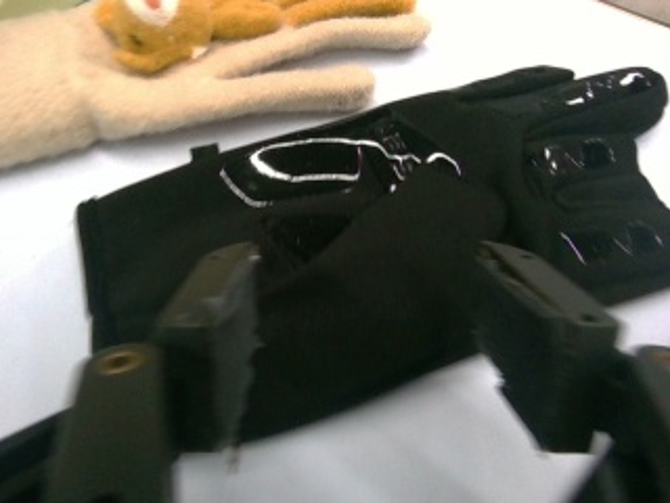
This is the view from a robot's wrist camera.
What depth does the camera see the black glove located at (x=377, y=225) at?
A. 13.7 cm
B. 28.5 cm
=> A
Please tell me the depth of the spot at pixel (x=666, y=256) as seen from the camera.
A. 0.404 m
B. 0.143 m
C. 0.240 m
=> B
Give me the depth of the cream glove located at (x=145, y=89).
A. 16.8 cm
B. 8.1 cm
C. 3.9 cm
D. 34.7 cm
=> A
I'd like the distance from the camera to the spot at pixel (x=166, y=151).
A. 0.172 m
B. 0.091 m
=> A
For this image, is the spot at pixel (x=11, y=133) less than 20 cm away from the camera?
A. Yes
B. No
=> A
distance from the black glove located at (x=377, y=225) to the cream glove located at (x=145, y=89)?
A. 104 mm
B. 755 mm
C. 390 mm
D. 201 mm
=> A
